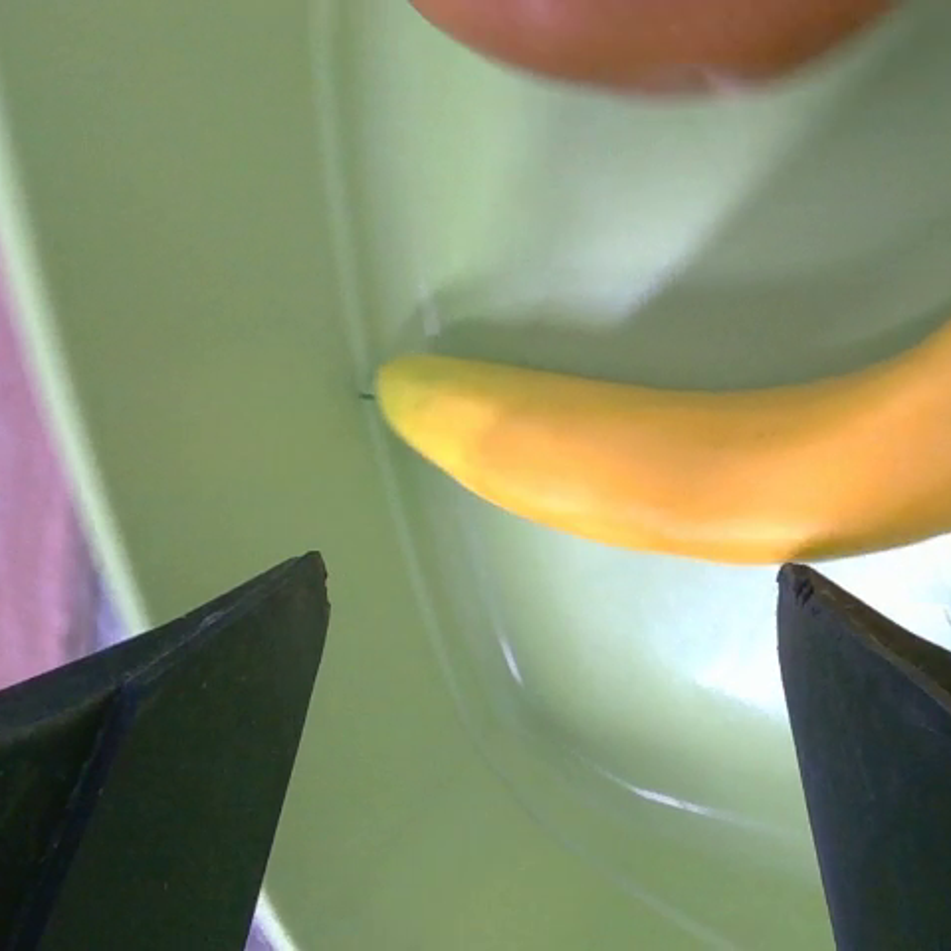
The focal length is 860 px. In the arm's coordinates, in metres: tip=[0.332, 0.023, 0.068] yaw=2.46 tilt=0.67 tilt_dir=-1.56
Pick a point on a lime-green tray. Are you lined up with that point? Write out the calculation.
Lime-green tray: at (300, 197)
Spot straight below the gripper: (585, 545)
Error right in the image ≈ -0.071 m
Error up in the image ≈ 0.060 m
Image right, in the arm's axes = (cos(yaw), sin(yaw)) = (cos(2.46), sin(2.46)) = (-0.777, 0.630)
Image up, in the arm's axes = (-sin(yaw), cos(yaw)) = (-0.630, -0.777)
Move = error right × image right + error up × image up = -0.071 × (-0.777, 0.630) + 0.060 × (-0.630, -0.777) = (0.017, -0.091) m
Target = tip + move = (0.332, 0.023) + (0.017, -0.091) = (0.349, -0.068) m
Length of the move = √(0.017² + (-0.091)²) = 0.093 m
Lined up (within 0.02 m)? 0.093 ≥ 0.02, so no
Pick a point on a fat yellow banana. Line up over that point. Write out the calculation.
Fat yellow banana: at (835, 466)
Spot straight below the gripper: (585, 545)
Error right in the image ≈ 0.044 m
Error up in the image ≈ 0.023 m
Image right, in the arm's axes = (cos(yaw), sin(yaw)) = (cos(2.46), sin(2.46)) = (-0.777, 0.630)
Image up, in the arm's axes = (-sin(yaw), cos(yaw)) = (-0.630, -0.777)
Move = error right × image right + error up × image up = 0.044 × (-0.777, 0.630) + 0.023 × (-0.630, -0.777) = (-0.049, 0.010) m
Target = tip + move = (0.332, 0.023) + (-0.049, 0.010) = (0.283, 0.033) m
Length of the move = √((-0.049)² + 0.010²) = 0.050 m
Lined up before moving (within 0.02 m)? 0.050 ≥ 0.02, so no
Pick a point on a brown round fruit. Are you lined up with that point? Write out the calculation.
Brown round fruit: at (619, 44)
Spot straight below the gripper: (585, 545)
Error right in the image ≈ 0.009 m
Error up in the image ≈ 0.084 m
Image right, in the arm's axes = (cos(yaw), sin(yaw)) = (cos(2.46), sin(2.46)) = (-0.777, 0.630)
Image up, in the arm's axes = (-sin(yaw), cos(yaw)) = (-0.630, -0.777)
Move = error right × image right + error up × image up = 0.009 × (-0.777, 0.630) + 0.084 × (-0.630, -0.777) = (-0.060, -0.060) m
Target = tip + move = (0.332, 0.023) + (-0.060, -0.060) = (0.272, -0.037) m
Length of the move = √((-0.060)² + (-0.060)²) = 0.085 m
Lined up (within 0.02 m)? 0.085 ≥ 0.02, so no
